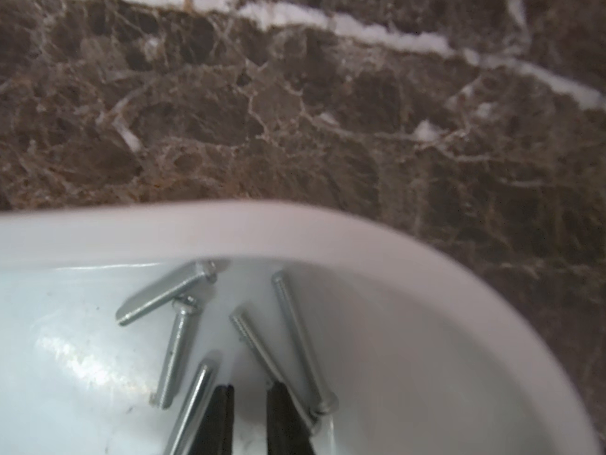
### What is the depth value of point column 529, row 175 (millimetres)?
The depth is 117 mm.

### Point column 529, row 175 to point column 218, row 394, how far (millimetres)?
Just about 117 mm.

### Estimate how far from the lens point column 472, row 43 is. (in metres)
About 0.109 m.

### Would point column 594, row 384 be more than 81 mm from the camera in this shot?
Yes.

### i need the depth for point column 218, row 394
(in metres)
0.086 m, roughly.

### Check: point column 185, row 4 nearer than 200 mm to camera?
Yes.

